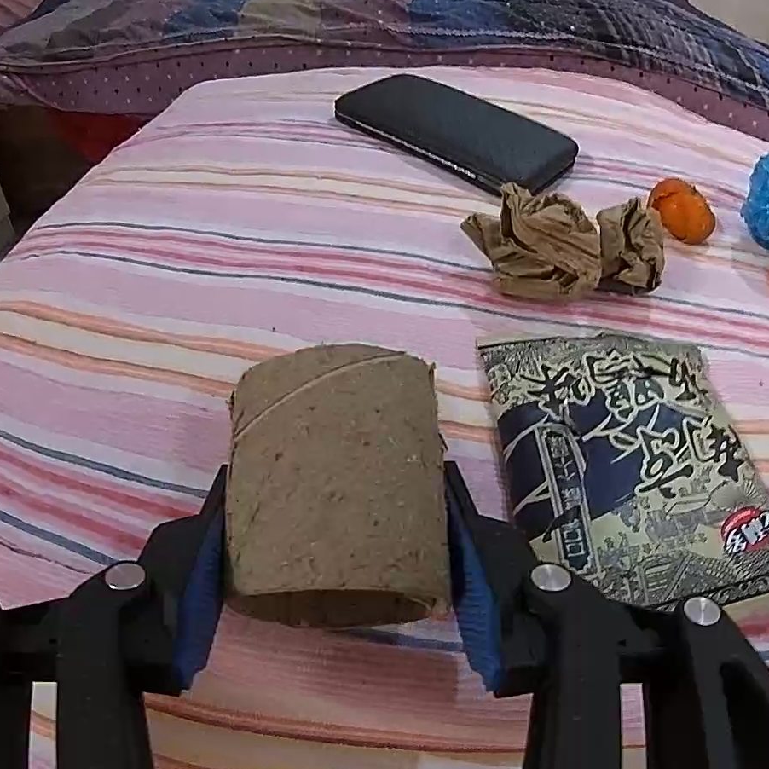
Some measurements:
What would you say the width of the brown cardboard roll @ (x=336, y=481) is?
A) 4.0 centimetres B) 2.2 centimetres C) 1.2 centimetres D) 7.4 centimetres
A)
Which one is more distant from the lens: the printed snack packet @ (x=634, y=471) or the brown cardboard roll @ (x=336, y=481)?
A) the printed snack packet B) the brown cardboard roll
A)
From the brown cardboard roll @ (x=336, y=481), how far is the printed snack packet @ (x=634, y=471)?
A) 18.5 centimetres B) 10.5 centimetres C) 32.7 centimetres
B)
